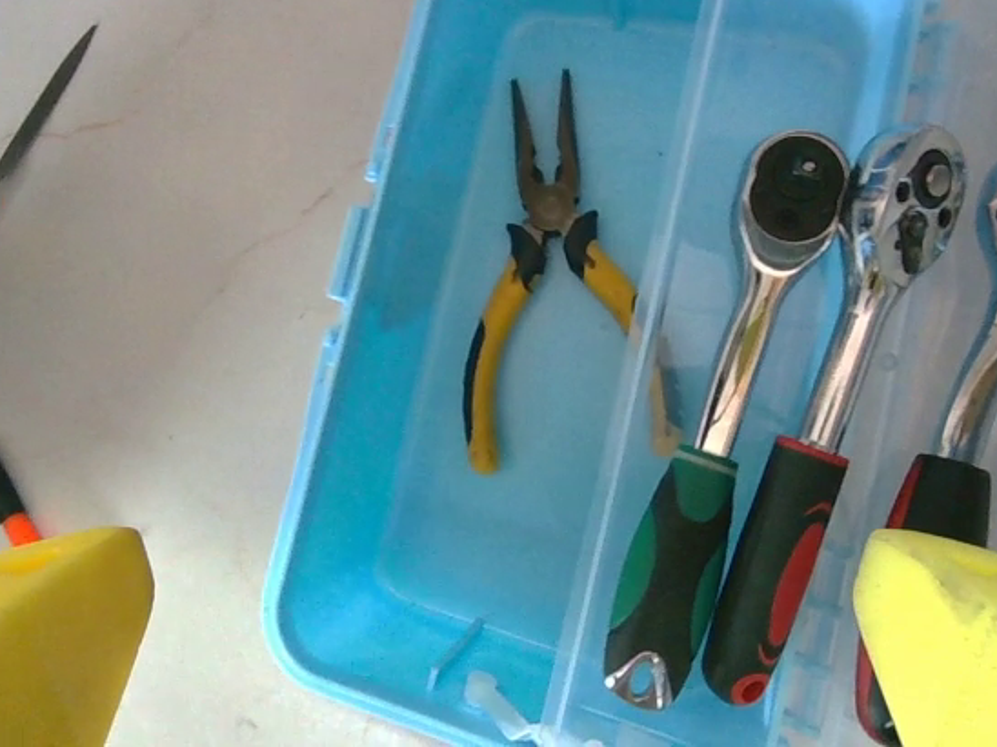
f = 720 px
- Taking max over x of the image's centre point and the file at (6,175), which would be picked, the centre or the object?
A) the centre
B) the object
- A)
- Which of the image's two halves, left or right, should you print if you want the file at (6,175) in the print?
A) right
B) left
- B)
